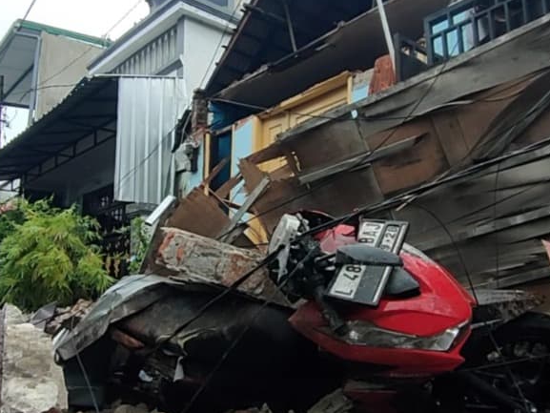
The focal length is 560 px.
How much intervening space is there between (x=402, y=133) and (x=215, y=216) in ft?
6.10

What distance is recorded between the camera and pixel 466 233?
13.2 feet

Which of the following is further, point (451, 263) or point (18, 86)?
point (18, 86)

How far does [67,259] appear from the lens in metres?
7.03

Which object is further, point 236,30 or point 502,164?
point 236,30

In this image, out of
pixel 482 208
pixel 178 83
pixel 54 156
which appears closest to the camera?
pixel 482 208

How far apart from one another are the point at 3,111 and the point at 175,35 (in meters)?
12.4

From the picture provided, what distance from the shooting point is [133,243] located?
8384mm

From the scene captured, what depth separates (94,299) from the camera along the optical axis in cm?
713

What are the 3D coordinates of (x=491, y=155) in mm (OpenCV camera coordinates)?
(1505, -351, 3864)

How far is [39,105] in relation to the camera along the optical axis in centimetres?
1817

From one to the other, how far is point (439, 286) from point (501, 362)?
0.50 metres

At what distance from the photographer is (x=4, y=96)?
66.2 feet

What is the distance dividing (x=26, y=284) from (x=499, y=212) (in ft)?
18.7

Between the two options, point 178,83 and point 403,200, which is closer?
point 403,200

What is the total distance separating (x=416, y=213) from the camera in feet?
14.2

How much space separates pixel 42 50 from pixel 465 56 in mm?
17155

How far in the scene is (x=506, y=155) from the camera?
364 centimetres

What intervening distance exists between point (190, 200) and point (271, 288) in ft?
6.08

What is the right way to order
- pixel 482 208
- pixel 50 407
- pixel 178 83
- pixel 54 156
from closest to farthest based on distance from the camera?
pixel 50 407, pixel 482 208, pixel 178 83, pixel 54 156

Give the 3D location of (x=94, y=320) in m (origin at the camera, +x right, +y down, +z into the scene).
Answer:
(-1.24, 0.78, 3.87)

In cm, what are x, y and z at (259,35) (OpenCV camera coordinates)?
(-24, -272, 892)

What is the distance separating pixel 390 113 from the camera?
4.39 meters
